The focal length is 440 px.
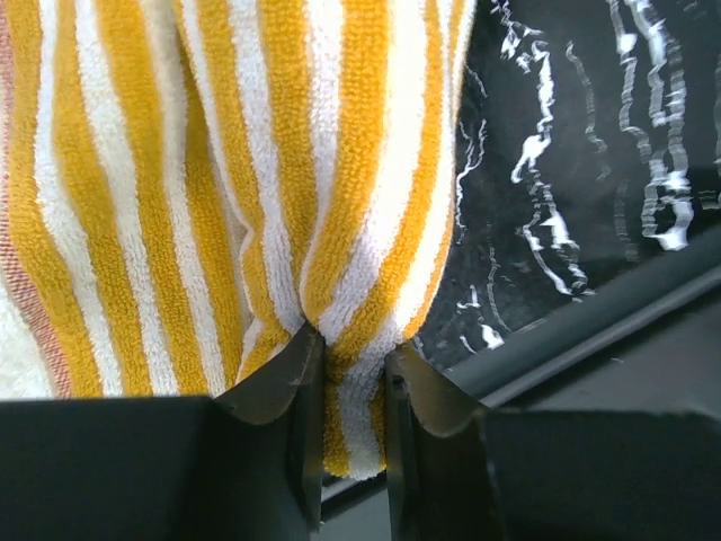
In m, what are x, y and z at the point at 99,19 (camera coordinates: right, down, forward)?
(-0.066, -0.064, 0.110)

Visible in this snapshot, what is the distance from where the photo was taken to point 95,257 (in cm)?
12.6

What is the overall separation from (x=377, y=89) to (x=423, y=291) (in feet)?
0.170

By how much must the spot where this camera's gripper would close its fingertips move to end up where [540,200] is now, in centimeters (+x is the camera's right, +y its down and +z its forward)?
(7.9, -5.2, 4.0)

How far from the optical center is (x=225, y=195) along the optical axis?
134 millimetres

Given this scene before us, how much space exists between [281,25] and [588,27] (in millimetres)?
138

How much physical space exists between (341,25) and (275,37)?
15mm

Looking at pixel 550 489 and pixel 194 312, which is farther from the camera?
pixel 194 312

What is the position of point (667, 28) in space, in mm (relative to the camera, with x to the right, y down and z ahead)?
(127, -102, 181)

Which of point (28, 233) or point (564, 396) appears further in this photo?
point (564, 396)

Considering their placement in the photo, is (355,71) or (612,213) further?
(612,213)

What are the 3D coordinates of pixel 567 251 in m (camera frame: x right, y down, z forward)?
(0.094, -0.010, 0.201)

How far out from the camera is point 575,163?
189mm

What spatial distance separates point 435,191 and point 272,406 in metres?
0.069

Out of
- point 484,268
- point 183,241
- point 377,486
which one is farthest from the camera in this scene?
point 377,486

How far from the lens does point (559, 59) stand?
0.173 meters

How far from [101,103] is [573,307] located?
0.207 meters

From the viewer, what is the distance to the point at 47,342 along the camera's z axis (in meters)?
0.129

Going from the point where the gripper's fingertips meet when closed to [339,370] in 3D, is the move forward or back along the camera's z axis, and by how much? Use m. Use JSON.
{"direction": "back", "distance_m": 0.031}

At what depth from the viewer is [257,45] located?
0.330ft

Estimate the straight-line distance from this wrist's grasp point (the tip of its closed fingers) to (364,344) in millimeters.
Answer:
34

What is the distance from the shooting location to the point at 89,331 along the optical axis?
133 mm

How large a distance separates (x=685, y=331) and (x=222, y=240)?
24.4cm

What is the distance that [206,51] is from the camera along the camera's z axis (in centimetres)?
10.6

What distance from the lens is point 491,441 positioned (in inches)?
1.46

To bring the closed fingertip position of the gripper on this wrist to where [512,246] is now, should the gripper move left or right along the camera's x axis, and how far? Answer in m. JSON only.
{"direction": "right", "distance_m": 0.068}

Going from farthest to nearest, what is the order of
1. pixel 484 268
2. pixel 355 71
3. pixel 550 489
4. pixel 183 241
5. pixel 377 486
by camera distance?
pixel 377 486, pixel 484 268, pixel 183 241, pixel 355 71, pixel 550 489
